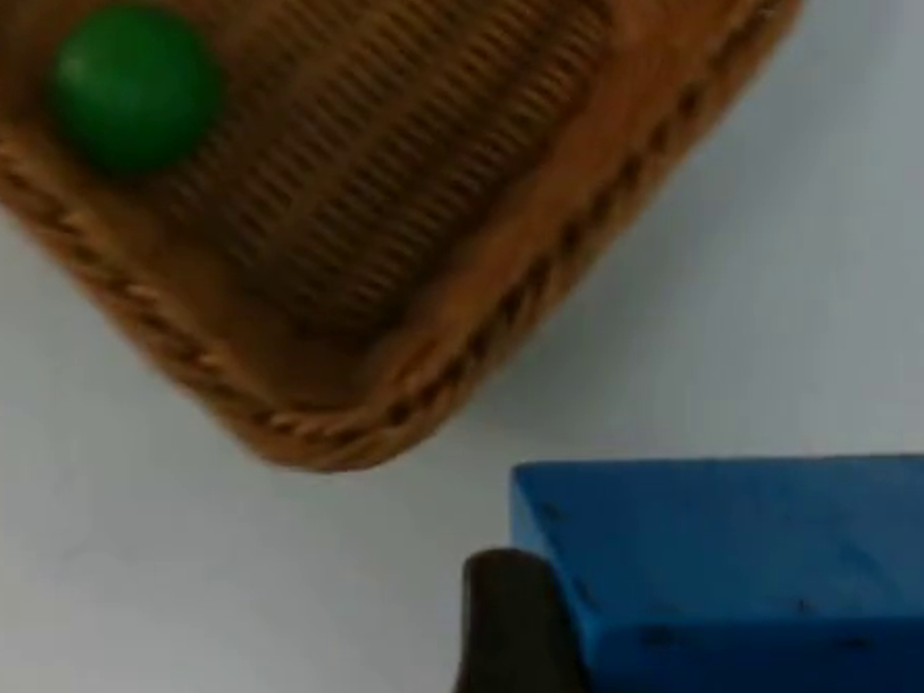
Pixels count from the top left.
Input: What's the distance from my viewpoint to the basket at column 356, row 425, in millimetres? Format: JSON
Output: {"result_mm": 285}
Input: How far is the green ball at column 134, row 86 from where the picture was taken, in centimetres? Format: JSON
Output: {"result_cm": 32}
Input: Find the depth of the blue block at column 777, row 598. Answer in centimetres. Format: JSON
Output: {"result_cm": 11}
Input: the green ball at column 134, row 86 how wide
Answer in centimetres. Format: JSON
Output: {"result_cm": 4}
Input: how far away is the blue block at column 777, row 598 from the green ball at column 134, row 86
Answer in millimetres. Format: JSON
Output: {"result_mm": 239}
